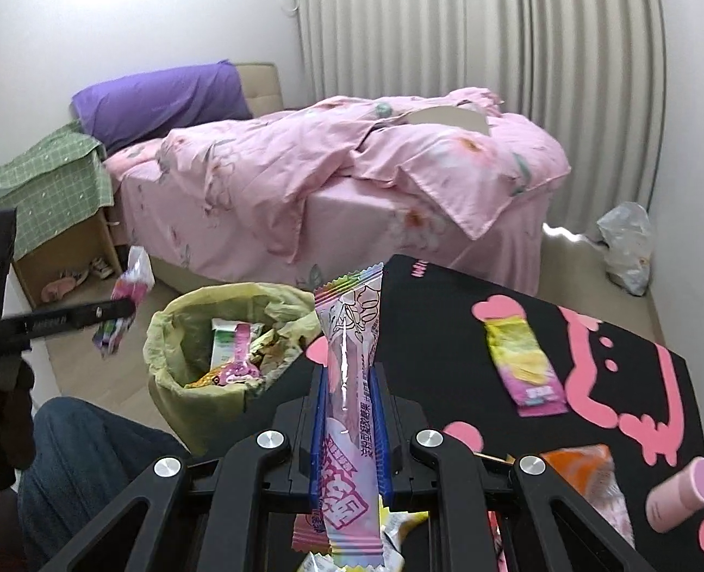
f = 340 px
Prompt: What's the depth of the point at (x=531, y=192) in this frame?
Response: 52.1cm.

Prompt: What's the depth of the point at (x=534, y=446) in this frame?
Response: 25.2cm.

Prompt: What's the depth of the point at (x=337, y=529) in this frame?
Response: 7.1cm.

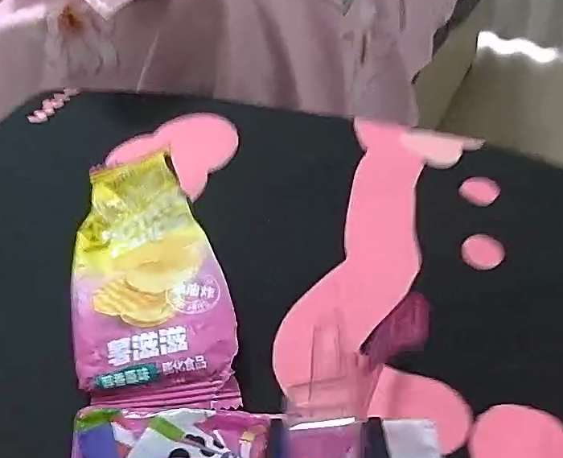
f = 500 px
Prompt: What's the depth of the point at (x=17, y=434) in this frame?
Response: 15.5cm.

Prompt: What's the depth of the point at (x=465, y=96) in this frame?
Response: 142.3cm.

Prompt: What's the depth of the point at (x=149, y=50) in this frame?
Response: 36.3cm.

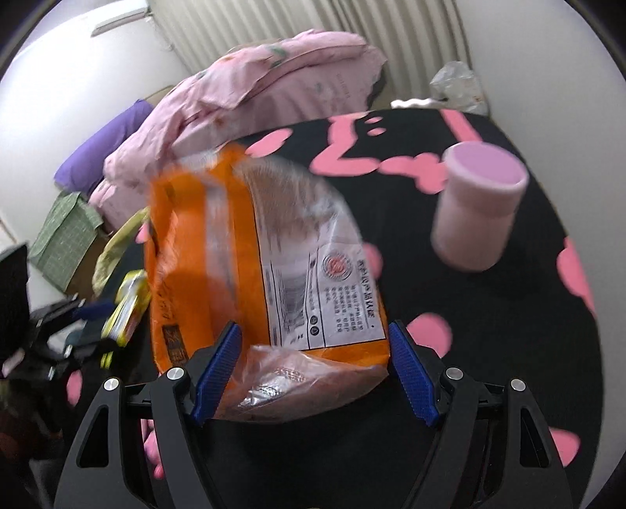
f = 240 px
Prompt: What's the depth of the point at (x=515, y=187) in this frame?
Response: 8.3cm.

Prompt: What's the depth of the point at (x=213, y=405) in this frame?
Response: 7.1cm.

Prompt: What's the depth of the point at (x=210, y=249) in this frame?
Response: 12.2cm.

